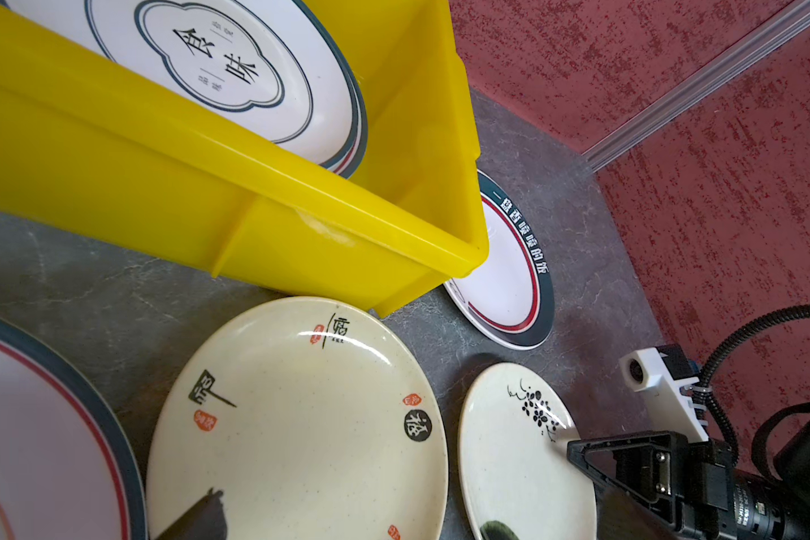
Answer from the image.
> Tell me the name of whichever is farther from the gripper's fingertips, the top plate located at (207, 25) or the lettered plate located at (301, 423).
the top plate
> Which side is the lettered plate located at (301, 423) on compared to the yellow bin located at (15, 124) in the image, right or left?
right
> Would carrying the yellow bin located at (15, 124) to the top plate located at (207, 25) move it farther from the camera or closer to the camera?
farther
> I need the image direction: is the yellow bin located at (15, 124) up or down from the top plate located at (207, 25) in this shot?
down
